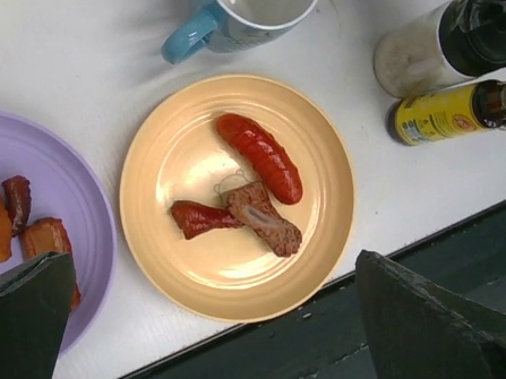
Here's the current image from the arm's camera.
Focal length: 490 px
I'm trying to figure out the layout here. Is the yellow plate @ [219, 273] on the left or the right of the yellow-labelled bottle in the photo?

left

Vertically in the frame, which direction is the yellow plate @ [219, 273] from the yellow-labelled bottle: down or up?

down

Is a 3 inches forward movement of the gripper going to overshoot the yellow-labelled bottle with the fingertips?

no

